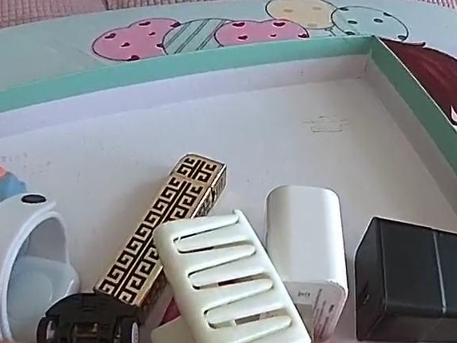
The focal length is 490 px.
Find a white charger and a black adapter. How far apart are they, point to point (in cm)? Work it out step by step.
White charger: at (304, 218), depth: about 16.2 cm
Black adapter: at (424, 287), depth: about 16.2 cm
Offset across the image: about 5.1 cm
Depth offset = 16.2 - 16.2 = 0.0 cm
Total distance = sqrt(offset across the image^2 + depth offset^2) = sqrt(5.1^2 + 0.0^2) = 5.1 cm
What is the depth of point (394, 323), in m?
0.16
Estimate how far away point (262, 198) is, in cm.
22.5
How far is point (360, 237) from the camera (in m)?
0.21
